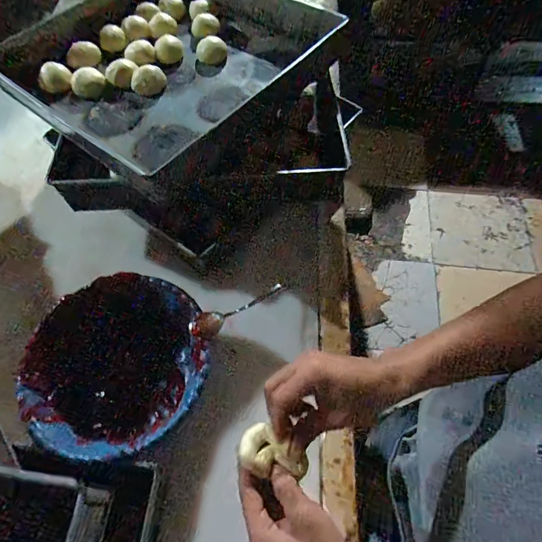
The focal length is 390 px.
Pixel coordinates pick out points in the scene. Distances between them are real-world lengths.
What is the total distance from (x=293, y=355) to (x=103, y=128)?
0.44 meters

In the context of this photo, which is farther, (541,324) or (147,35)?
(147,35)

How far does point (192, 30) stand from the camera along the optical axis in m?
0.68

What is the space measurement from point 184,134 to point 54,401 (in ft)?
1.26

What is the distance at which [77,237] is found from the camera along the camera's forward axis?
23.40 inches

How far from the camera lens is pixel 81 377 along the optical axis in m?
0.46

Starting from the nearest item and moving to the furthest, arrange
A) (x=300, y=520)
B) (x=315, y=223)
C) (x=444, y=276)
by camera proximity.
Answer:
(x=300, y=520)
(x=315, y=223)
(x=444, y=276)

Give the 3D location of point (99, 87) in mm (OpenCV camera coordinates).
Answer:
(-272, -291, 602)

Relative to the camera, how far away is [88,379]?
461mm

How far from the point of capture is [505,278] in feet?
4.96

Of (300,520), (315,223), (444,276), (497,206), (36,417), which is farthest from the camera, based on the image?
(497,206)

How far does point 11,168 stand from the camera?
698 mm

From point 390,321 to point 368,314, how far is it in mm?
85

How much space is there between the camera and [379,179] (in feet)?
5.76

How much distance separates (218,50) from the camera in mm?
614

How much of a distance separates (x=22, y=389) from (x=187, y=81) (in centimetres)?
49.1

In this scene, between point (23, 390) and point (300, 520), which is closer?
point (300, 520)

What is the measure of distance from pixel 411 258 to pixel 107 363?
1397mm

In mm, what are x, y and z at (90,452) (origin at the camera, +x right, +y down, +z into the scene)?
(-191, 191, 406)

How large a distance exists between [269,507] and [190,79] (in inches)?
23.24

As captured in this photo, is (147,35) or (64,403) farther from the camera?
(147,35)

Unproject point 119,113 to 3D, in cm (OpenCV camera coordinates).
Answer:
(-23.2, -24.2, 58.5)

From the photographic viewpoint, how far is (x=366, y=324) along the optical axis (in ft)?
4.84
